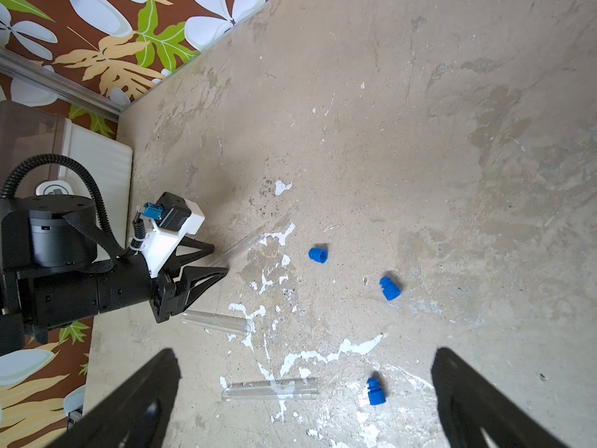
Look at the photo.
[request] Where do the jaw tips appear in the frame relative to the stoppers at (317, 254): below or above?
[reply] Below.
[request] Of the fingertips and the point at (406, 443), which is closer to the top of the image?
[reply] The fingertips.
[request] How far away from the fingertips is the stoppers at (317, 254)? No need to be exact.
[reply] 0.21 metres.
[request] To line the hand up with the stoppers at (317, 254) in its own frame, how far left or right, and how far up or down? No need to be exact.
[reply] Right: 0.01 metres; down: 0.09 metres.
